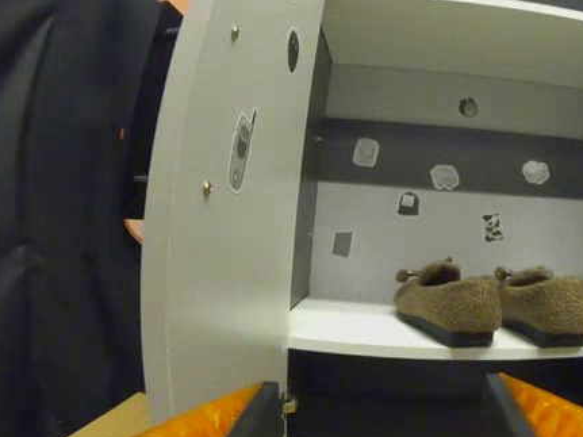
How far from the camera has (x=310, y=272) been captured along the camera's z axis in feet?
2.538

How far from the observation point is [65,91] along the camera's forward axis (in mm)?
921

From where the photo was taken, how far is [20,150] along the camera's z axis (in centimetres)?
85.8

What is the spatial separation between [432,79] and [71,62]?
857 millimetres

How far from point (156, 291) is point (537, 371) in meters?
0.703

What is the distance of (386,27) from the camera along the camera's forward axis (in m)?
0.565

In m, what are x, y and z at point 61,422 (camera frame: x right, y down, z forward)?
(-0.661, 0.629, 0.941)

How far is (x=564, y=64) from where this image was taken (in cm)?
55.5

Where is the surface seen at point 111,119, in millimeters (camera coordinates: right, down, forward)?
(-447, -258, 967)

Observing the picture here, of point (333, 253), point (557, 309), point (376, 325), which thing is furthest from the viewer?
point (333, 253)

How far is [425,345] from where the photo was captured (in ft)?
1.470

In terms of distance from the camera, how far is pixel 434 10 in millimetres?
487

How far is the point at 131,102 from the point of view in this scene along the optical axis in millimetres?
956

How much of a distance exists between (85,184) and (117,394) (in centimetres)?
63.6

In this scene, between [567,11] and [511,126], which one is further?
[511,126]

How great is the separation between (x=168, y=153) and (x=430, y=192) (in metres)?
0.606

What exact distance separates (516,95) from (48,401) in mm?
1358

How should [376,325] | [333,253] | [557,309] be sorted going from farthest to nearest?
[333,253]
[376,325]
[557,309]

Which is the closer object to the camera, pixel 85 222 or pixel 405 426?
pixel 405 426

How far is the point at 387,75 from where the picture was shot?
71.9 centimetres

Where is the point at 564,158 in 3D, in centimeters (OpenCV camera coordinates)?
(48.7, -11.8, 65.8)

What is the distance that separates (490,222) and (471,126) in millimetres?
198
